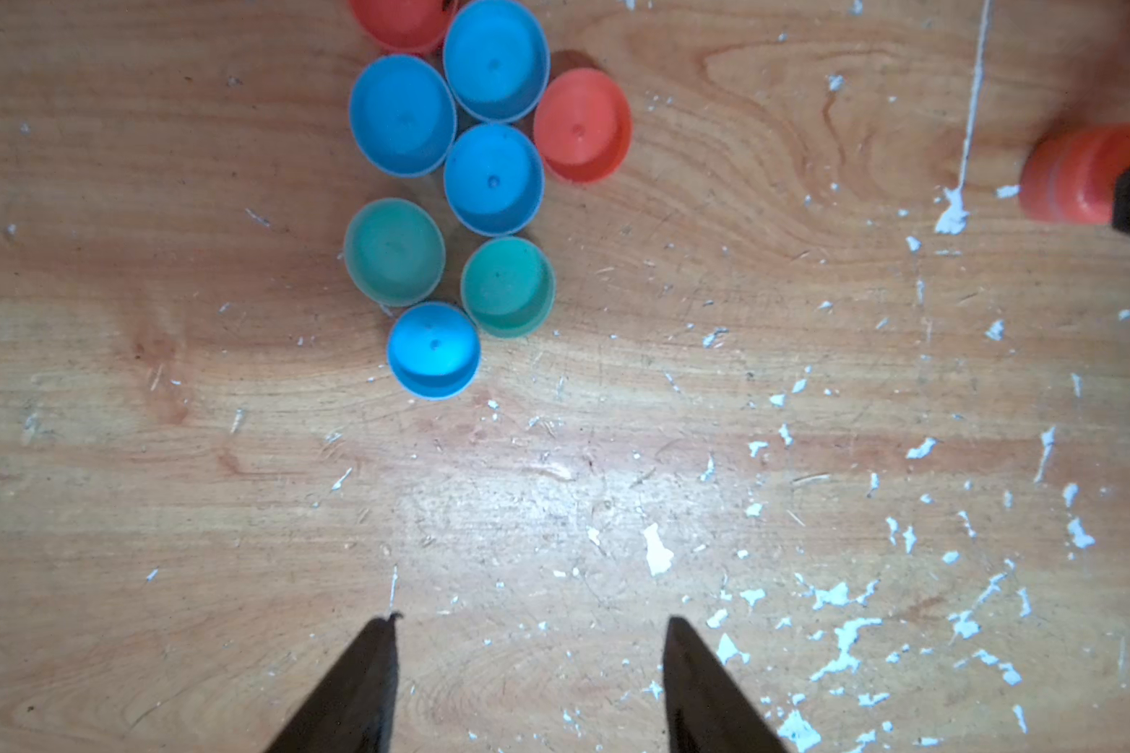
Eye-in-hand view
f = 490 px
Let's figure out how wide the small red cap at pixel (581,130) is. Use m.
0.026 m
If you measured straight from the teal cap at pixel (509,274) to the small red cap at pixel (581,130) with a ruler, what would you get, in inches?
1.6 in
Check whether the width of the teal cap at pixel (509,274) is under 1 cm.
no
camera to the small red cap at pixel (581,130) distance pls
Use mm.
133 mm
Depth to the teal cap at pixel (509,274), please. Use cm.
13.8 cm
